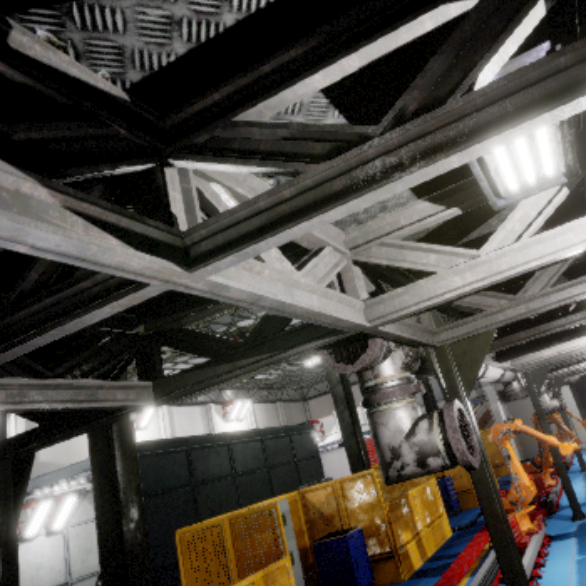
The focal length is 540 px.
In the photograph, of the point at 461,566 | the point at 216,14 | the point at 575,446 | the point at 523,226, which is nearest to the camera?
the point at 216,14

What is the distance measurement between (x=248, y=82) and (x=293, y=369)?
1359 inches

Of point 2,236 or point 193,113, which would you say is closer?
point 2,236

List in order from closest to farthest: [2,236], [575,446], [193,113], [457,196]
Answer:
1. [2,236]
2. [193,113]
3. [457,196]
4. [575,446]

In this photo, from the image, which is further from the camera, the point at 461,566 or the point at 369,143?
the point at 461,566

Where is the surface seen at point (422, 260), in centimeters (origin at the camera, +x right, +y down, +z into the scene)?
(99, -25, 392)

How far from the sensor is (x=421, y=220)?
13.0 feet

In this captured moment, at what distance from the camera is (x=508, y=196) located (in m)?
3.39

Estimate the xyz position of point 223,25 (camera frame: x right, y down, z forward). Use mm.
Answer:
(-262, -1057, 2123)

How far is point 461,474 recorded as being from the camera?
60.2 feet

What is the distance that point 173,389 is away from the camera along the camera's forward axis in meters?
4.84

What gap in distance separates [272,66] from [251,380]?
35.1 metres

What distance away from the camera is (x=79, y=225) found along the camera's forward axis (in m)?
1.95

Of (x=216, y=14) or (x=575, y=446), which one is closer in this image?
(x=216, y=14)

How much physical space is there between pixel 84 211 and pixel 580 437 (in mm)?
30098

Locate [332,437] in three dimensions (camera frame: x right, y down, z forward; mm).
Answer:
(2358, 7912, 29888)

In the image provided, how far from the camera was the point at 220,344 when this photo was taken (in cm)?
467

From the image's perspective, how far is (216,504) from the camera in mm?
17176

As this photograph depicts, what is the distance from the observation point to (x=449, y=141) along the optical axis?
1865 mm

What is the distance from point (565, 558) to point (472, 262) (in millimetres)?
8002

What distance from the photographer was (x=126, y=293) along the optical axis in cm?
241

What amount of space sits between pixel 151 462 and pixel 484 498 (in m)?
12.1

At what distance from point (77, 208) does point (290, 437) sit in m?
20.9
